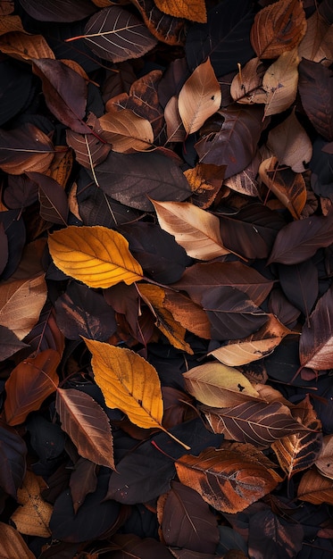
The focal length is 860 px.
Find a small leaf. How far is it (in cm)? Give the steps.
Position in the image: (94, 255)
Edge pixels: (48, 239), (142, 272)
Span in the image = √((142 − 48)² + (272 − 239)²) = 100 px
Real span ≈ 7.3 cm
Distance = focal length × real span / span in the image = 860 × 7.3 / 100 = 62.8 cm
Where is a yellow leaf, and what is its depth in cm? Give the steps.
Position in the image: (128, 383)
Edge pixels: (84, 337), (183, 445)
Span in the image = √((183 − 84)² + (445 − 337)²) = 147 px
Real span ≈ 10.7 cm
Distance = focal length × real span / span in the image = 860 × 10.7 / 147 = 62.6 cm
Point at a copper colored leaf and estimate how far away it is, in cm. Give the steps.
Position in the image: (228, 477)
Edge pixels: (176, 469), (277, 484)
Span in the image = √((277 − 176)² + (484 − 469)²) = 102 px
Real span ≈ 7.6 cm
Distance = focal length × real span / span in the image = 860 × 7.6 / 102 = 64.1 cm
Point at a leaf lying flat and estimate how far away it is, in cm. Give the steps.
Position in the image: (253, 422)
Edge pixels: (207, 419), (307, 429)
Span in the image = √((307 − 207)² + (429 − 419)²) = 100 px
Real span ≈ 7.6 cm
Distance = focal length × real span / span in the image = 860 × 7.6 / 100 = 65.4 cm
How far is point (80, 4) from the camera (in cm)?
65.8
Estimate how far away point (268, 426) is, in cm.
64.1
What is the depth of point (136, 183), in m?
0.648
